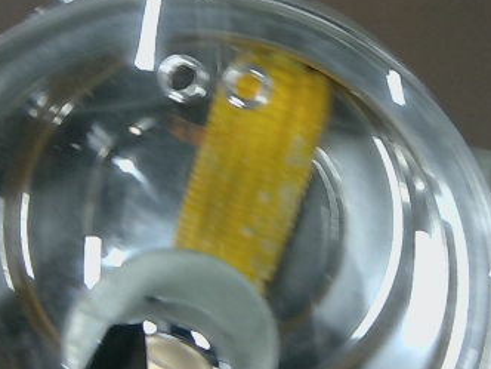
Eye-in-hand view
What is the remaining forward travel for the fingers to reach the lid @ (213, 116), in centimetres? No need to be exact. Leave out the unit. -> 16
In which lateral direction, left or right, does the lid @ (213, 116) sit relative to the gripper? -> left
